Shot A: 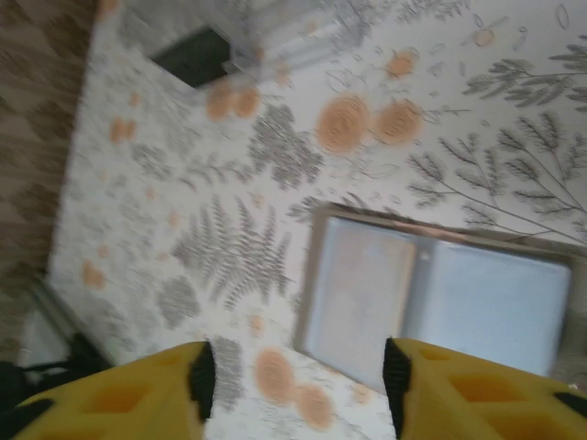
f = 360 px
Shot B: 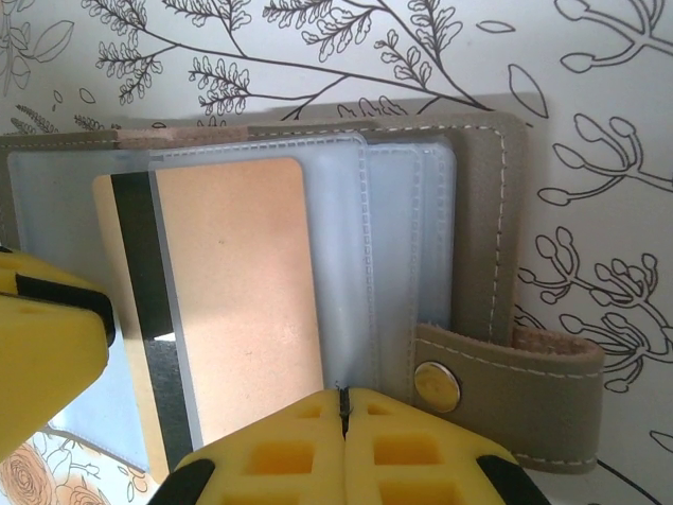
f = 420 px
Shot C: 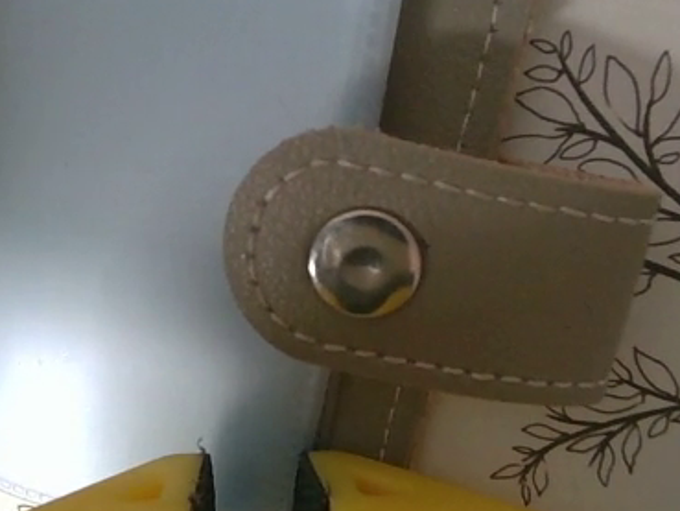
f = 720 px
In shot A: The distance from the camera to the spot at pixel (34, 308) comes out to 621 mm.
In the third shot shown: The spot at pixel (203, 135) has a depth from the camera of 80 mm.
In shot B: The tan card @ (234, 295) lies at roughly 93 mm from the camera.
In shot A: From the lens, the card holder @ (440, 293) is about 192 mm away.
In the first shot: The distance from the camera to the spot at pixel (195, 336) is 336 mm.
